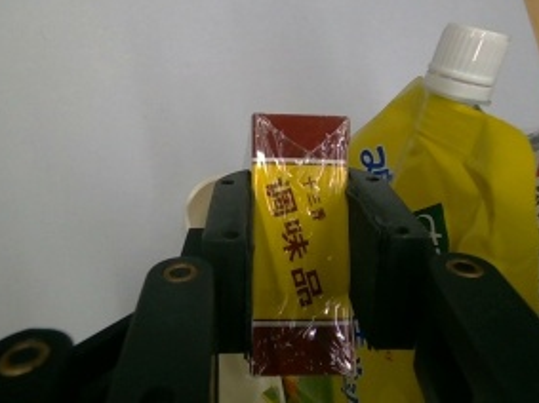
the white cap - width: 1.8 cm
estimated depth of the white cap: 12.1 cm
